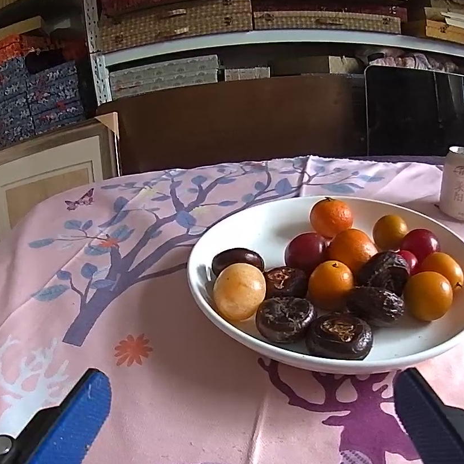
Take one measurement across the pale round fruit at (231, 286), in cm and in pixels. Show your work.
Physical size: about 3.5 cm
Opposite edges: (217, 277), (259, 305)
Size in the image = sqrt((259 - 217)^2 + (305 - 277)^2) = 50 px
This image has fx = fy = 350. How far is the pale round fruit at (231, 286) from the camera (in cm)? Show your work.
Distance from the camera = focal length * physical size / size in the image = 350 * 3.5 / 50 = 24.5 cm
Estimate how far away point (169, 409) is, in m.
0.21
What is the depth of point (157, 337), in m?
0.26
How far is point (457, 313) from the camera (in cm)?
23.6
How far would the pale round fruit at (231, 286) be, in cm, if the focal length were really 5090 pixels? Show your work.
Distance from the camera = focal length * physical size / size in the image = 5090 * 3.5 / 50 = 356.3 cm
